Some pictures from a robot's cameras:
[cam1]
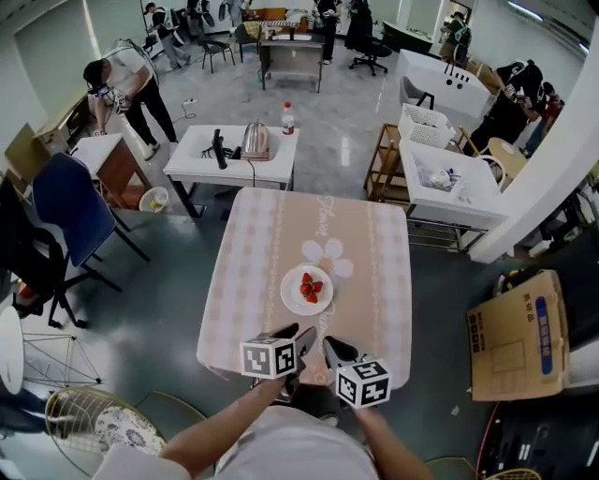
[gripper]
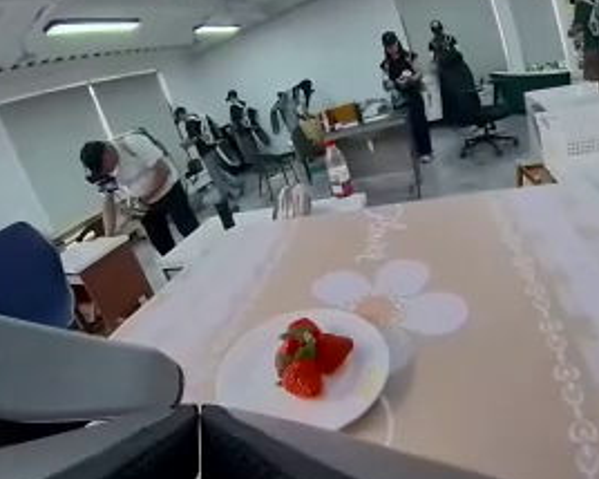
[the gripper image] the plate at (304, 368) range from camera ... 0.263 m
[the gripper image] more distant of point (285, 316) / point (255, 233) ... point (255, 233)
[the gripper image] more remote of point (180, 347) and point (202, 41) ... point (202, 41)
